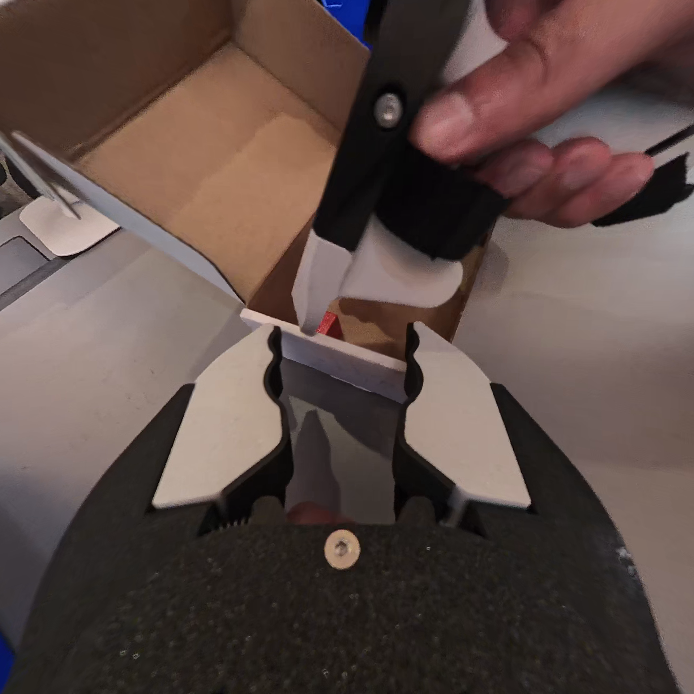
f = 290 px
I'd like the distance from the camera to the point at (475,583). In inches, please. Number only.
2

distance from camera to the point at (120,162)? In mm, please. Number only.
146

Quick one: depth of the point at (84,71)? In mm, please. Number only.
126

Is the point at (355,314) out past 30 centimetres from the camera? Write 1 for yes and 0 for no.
0

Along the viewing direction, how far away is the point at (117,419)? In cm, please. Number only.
20

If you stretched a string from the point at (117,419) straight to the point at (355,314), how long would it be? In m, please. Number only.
0.18

